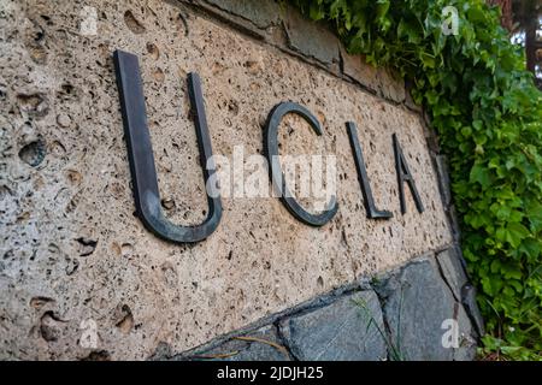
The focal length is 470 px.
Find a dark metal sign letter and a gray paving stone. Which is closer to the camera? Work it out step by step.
Dark metal sign letter: at (147, 157), depth ≈ 73.5 cm
Gray paving stone: at (339, 331), depth ≈ 95.3 cm
Compare the depths: 73.5 < 95.3
Closer: dark metal sign letter
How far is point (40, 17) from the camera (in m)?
0.679
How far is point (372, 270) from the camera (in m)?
1.139
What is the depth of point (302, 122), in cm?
106.6
